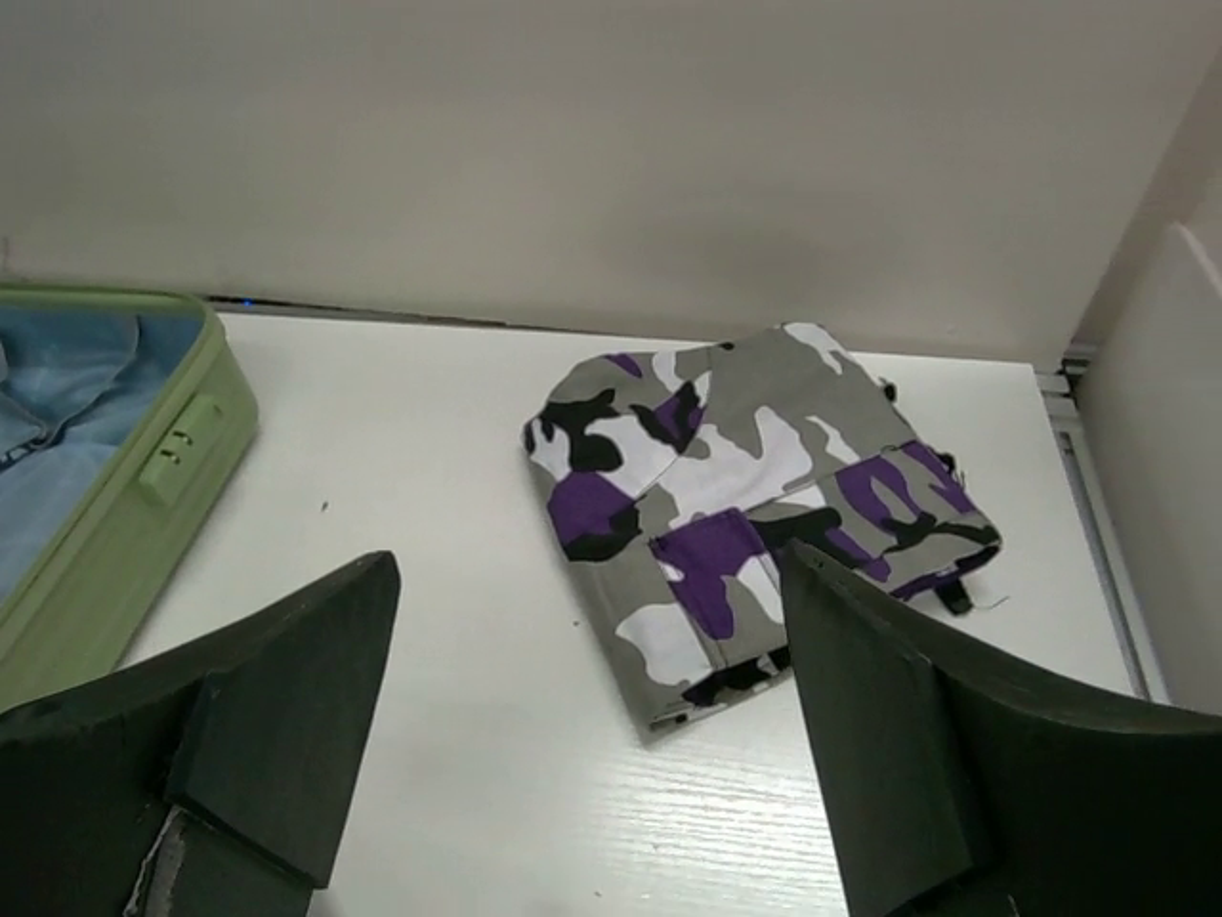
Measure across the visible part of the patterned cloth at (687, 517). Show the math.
True span ~ 26.3 cm
Edges: (574, 574), (897, 413)
Apparent span = sqrt((897 - 574)**2 + (574 - 413)**2) = 361 px
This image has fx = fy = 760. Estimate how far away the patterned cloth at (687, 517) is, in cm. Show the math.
Depth = focal length * true span / apparent span = 760 * 26.3 / 361 = 55.4 cm
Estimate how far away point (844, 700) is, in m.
0.109
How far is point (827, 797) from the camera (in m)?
0.120
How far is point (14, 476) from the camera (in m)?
0.586
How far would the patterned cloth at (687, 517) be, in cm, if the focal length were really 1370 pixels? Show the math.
Depth = focal length * true span / apparent span = 1370 * 26.3 / 361 = 99.8 cm
